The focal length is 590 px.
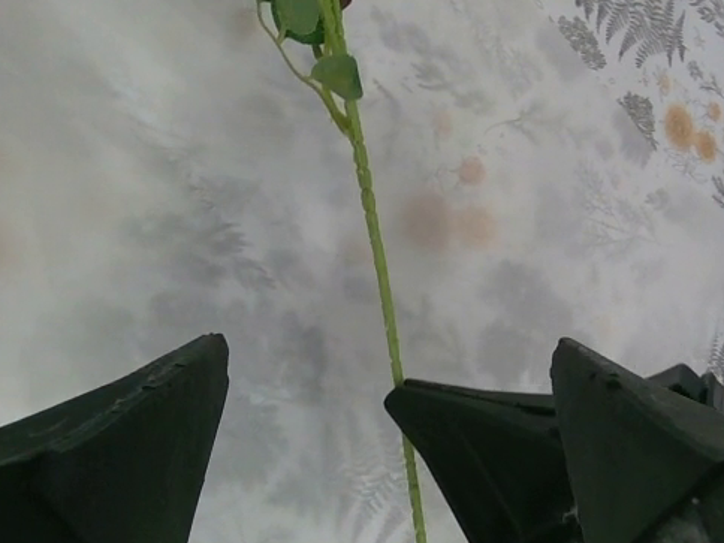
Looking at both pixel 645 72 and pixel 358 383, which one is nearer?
pixel 358 383

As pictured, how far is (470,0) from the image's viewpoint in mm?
401

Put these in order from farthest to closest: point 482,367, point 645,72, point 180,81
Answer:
point 645,72
point 482,367
point 180,81

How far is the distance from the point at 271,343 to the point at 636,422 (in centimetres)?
25.5

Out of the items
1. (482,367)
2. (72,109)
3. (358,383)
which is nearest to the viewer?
(72,109)

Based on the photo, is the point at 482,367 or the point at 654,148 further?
the point at 654,148

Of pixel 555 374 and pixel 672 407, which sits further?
pixel 555 374

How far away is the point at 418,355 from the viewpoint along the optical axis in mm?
371

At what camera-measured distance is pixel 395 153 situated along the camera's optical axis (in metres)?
0.369

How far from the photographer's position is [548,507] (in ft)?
0.698

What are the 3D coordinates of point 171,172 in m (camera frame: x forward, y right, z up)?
(0.309, -0.099, 0.051)

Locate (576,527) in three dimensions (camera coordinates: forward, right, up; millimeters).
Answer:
(201, 76, -90)

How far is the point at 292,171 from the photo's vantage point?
1.109 ft

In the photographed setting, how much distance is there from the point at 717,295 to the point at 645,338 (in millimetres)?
108

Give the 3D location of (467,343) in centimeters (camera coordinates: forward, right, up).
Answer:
(38.9, 7.1, -4.8)

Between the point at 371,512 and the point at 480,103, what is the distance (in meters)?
0.278

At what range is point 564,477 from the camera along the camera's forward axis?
0.685ft

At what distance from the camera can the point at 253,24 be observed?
331mm

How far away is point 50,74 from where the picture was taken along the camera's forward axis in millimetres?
285

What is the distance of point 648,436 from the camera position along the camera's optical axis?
0.089m

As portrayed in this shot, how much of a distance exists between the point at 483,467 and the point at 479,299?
0.582 feet

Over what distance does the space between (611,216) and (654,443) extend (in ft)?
1.334

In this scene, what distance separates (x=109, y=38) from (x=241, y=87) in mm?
68
